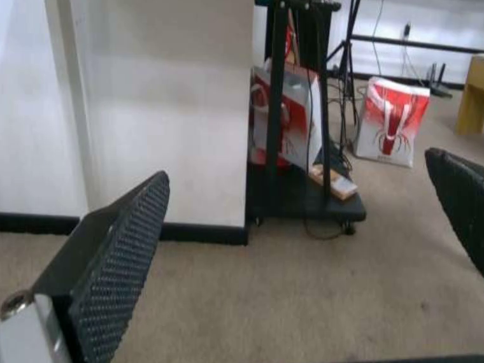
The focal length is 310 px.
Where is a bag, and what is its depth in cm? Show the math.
Pixel: (393, 107)
Endpoints: (360, 115), (418, 127)
Size in the image = sqrt((418 - 360)^2 + (127 - 115)^2) = 59 px
True size: about 27.5 cm
Depth = focal length * true size / size in the image = 310 * 27.5 / 59 = 144.5 cm
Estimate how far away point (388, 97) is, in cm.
148.6
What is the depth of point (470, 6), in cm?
290.7
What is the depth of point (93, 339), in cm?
7.3
